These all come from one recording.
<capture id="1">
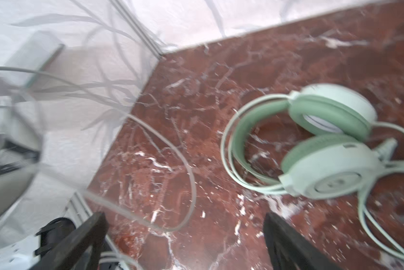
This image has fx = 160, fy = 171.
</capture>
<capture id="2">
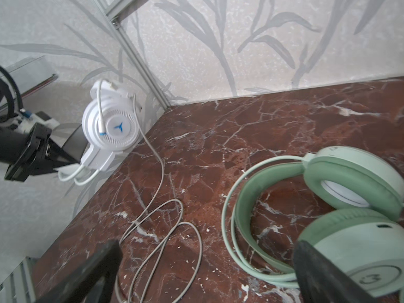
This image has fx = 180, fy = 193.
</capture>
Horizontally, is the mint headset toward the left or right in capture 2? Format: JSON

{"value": "right"}

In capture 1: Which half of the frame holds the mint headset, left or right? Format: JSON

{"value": "right"}

